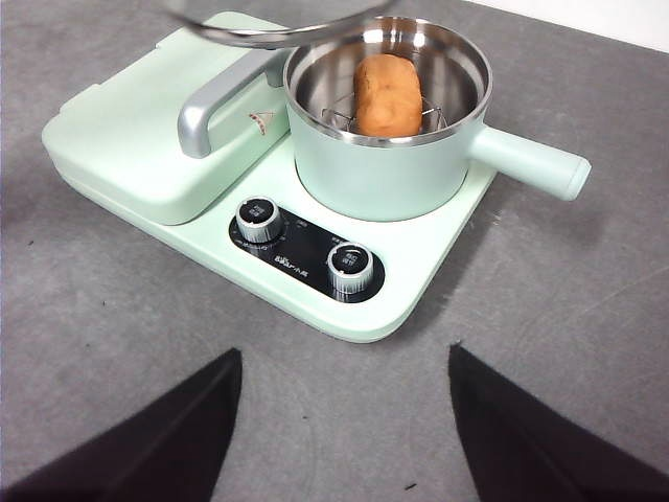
gripper-frame offset to the orange-brown potato located at <389, 94>, in millimeters? No need to be exact. Format: JSON Positive means right and up and forward.
Answer: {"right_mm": 34, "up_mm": 53, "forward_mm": 262}
Please give the horizontal and the vertical move that line up the jaws with the pot located at <387, 157>. In millimeters, please. No need to be exact. Format: JSON Use signs: + is right and up.
Answer: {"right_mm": 30, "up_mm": 14}
Quick check: fingertips to the pot located at <387, 157>, along the approach axis, how far, in millimeters? No need to be exact. Format: JSON
Answer: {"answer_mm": 221}
